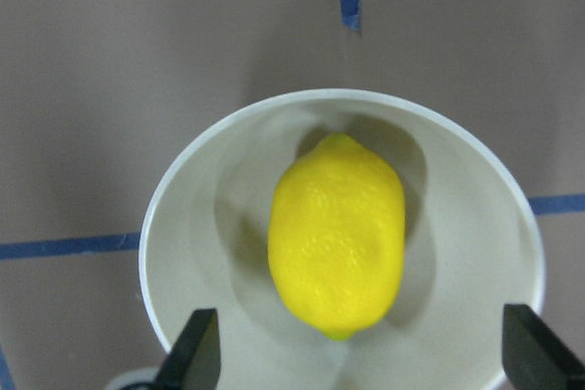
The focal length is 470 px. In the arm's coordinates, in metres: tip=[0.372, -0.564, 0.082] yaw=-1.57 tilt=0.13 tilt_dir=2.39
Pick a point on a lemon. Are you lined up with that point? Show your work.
Lemon: pixel (335, 232)
Where the gripper would land: (358, 281)
Gap right in the picture ≈ -0.009 m
Gap up in the picture ≈ 0.021 m
Picture right, in the arm's axes = (cos(yaw), sin(yaw)) = (cos(-1.57), sin(-1.57)) = (0.001, -1.000)
Picture up, in the arm's axes = (-sin(yaw), cos(yaw)) = (1.000, 0.001)
Move = gap right × picture right + gap up × picture up = -0.009 × (0.001, -1.000) + 0.021 × (1.000, 0.001) = (0.021, 0.009) m
Goal = tip + move = (0.372, -0.564) + (0.021, 0.009) = (0.393, -0.555) m
Length of the move = √(0.021² + 0.009²) = 0.023 m
Lined up (within 0.02 m)? 0.023 ≥ 0.02, so no
